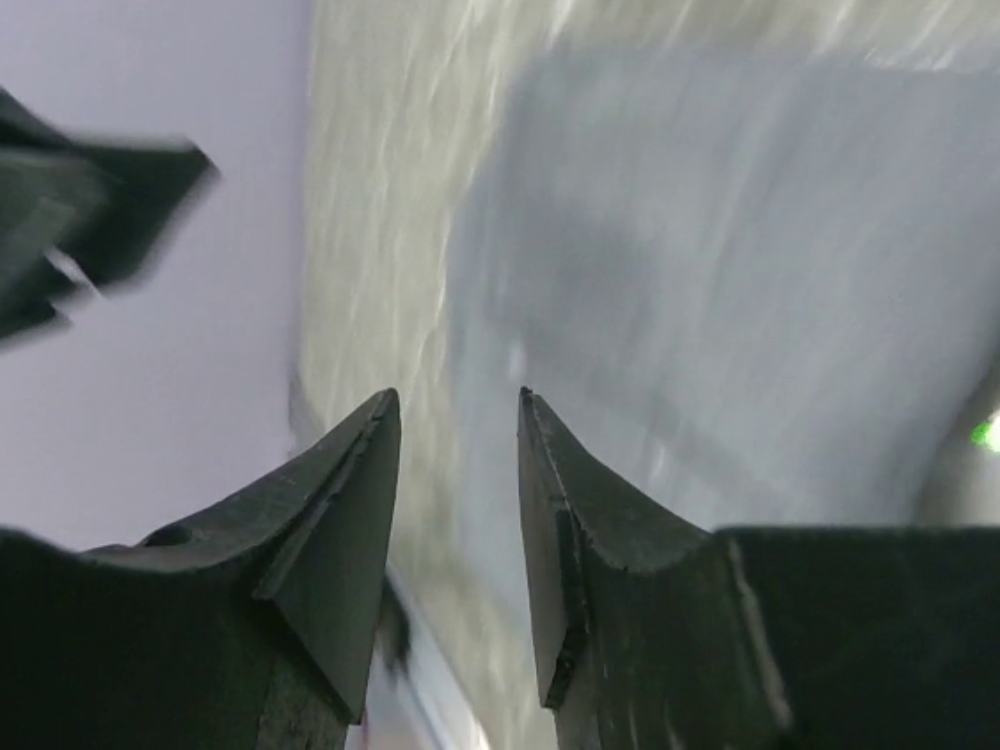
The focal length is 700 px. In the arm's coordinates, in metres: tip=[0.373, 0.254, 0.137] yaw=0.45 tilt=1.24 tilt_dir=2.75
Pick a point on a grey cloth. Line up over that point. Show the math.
Grey cloth: at (753, 265)
Going straight down, the gripper lands at: (840, 364)
Gap right in the image ~ -0.033 m
Gap up in the image ~ 0.028 m
Image right, in the arm's axes = (cos(yaw), sin(yaw)) = (cos(0.45), sin(0.45)) = (0.900, 0.435)
Image up, in the arm's axes = (-sin(yaw), cos(yaw)) = (-0.435, 0.900)
Move = gap right * image right + gap up * image up = -0.033 * (0.900, 0.435) + 0.028 * (-0.435, 0.900) = (-0.042, 0.011) m
Goal = tip + move = (0.373, 0.254) + (-0.042, 0.011) = (0.331, 0.265) m
Length of the move = sqrt((-0.042)**2 + 0.011**2) = 0.043 m
Lined up before the move (within 0.02 m)? 0.043 >= 0.02, so no
